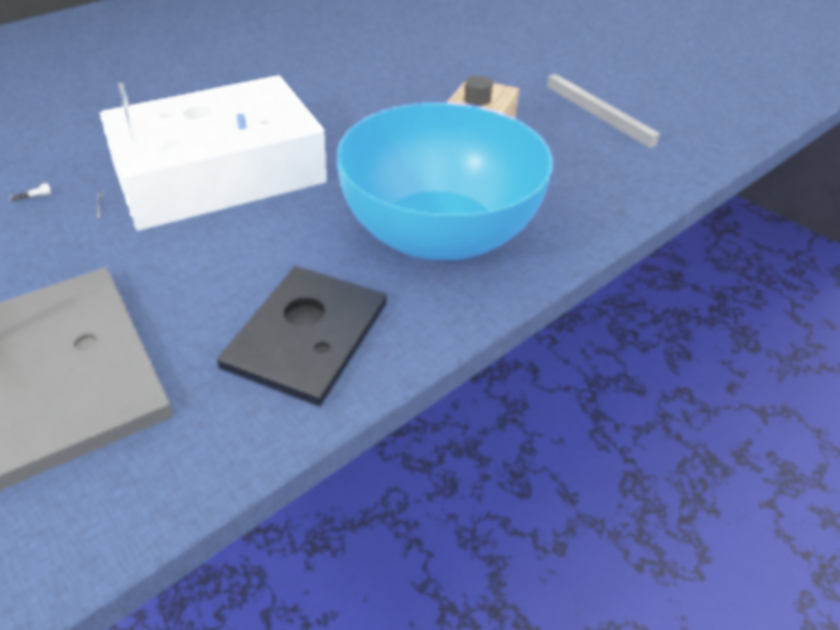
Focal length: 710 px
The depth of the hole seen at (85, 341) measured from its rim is 0.5 centimetres.
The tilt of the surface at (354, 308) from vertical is 90°.
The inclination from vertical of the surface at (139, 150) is 89°.
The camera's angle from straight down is 46°.
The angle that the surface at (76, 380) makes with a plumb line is 90°.
